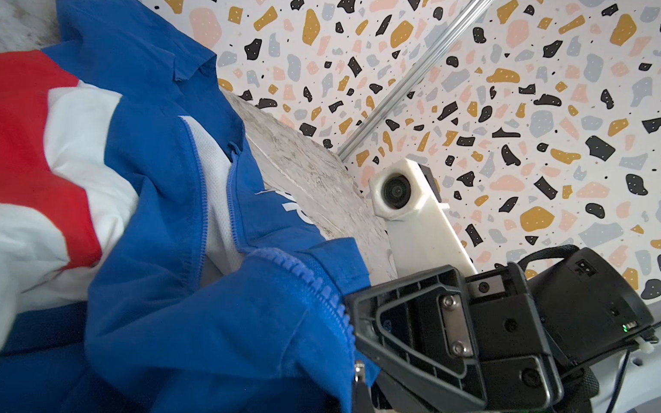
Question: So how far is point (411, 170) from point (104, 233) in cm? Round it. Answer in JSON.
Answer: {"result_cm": 18}

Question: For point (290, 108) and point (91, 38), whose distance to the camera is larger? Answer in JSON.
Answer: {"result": "point (290, 108)"}

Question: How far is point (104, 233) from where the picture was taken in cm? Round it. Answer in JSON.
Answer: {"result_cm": 17}

